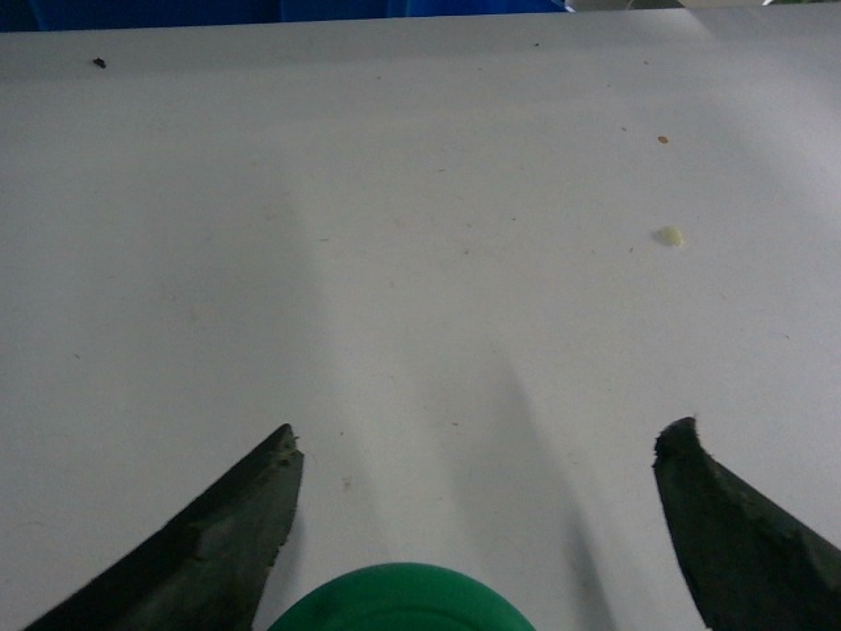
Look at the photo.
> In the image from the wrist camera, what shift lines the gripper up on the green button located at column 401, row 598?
left by 0.012 meters, then down by 0.003 meters
